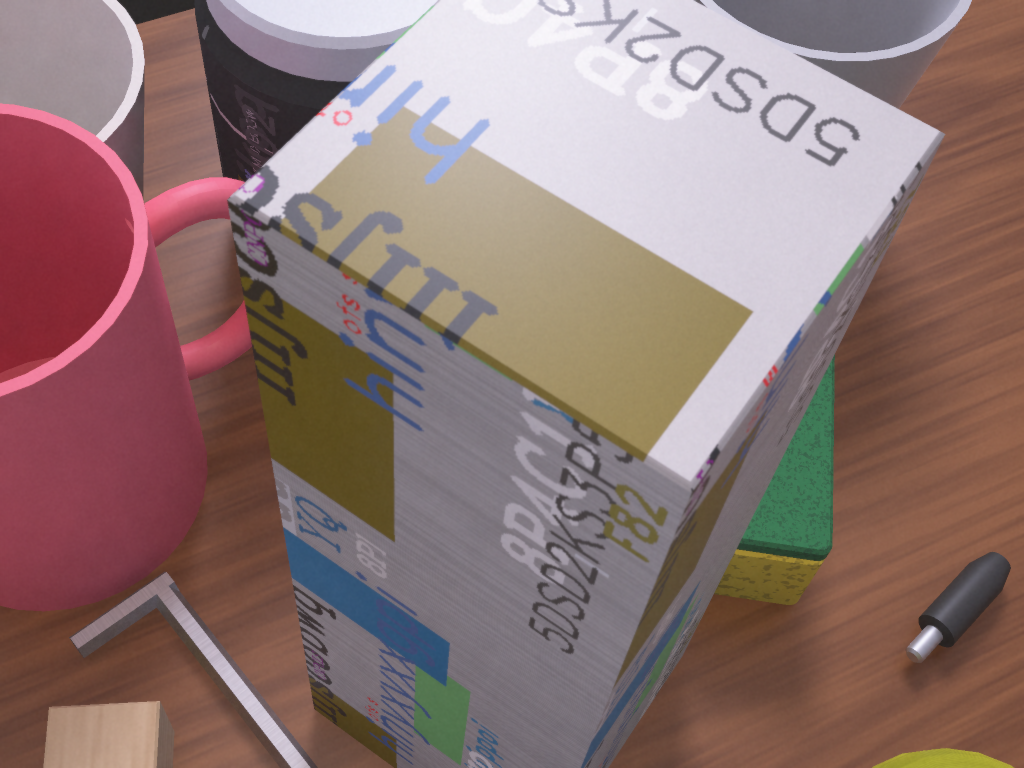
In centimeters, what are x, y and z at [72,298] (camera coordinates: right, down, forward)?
(-12.2, -2.4, 38.6)

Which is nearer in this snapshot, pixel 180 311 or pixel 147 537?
pixel 147 537

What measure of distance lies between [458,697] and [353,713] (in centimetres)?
7.1

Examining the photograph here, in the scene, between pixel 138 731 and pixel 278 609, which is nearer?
pixel 138 731

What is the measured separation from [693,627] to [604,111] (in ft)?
0.61

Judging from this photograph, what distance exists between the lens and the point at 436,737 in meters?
0.31

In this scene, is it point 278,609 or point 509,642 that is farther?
point 278,609

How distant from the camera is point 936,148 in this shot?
197 millimetres

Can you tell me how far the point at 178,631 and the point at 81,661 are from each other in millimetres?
27

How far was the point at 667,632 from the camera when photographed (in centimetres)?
26.9

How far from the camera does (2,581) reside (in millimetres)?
358

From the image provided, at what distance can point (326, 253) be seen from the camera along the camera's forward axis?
178 mm

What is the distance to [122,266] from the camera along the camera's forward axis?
1.180 ft

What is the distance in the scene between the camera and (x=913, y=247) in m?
0.46

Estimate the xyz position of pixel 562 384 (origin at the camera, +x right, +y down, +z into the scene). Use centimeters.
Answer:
(0.6, 0.0, 17.0)

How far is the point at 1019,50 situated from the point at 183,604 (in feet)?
1.17

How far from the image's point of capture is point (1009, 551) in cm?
40.5

